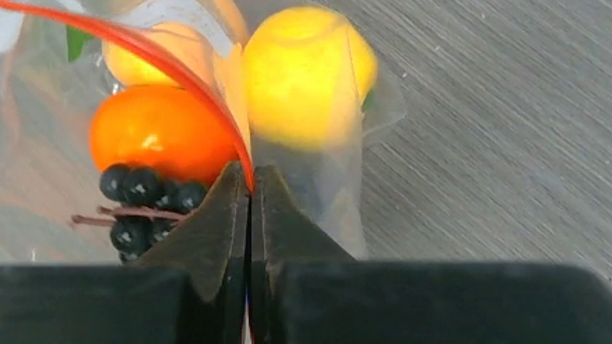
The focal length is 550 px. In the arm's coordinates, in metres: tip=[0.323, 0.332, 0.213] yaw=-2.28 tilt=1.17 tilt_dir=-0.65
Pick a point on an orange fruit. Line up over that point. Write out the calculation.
Orange fruit: pixel (158, 127)
Where the gripper would land: (297, 231)
Offset right in the image ~ -0.056 m
Offset up in the image ~ 0.039 m
Image right, in the arm's axes = (cos(yaw), sin(yaw)) = (cos(-2.28), sin(-2.28)) = (-0.651, -0.759)
Image up, in the arm's axes = (-sin(yaw), cos(yaw)) = (0.759, -0.651)
Move = offset right * image right + offset up * image up = -0.056 * (-0.651, -0.759) + 0.039 * (0.759, -0.651) = (0.066, 0.017) m
Target = tip + move = (0.323, 0.332) + (0.066, 0.017) = (0.389, 0.349) m
Distance to move = sqrt(0.066**2 + 0.017**2) = 0.068 m
Lined up before the move (within 0.02 m)? 0.068 >= 0.02, so no
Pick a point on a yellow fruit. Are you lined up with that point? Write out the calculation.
Yellow fruit: pixel (310, 67)
Where the gripper would land: (297, 231)
Offset right in the image ~ 0.014 m
Offset up in the image ~ 0.082 m
Image right, in the arm's axes = (cos(yaw), sin(yaw)) = (cos(-2.28), sin(-2.28)) = (-0.651, -0.759)
Image up, in the arm's axes = (-sin(yaw), cos(yaw)) = (0.759, -0.651)
Move = offset right * image right + offset up * image up = 0.014 * (-0.651, -0.759) + 0.082 * (0.759, -0.651) = (0.053, -0.064) m
Target = tip + move = (0.323, 0.332) + (0.053, -0.064) = (0.376, 0.268) m
Distance to move = sqrt(0.053**2 + (-0.064)**2) = 0.083 m
Lined up (within 0.02 m)? 0.083 >= 0.02, so no
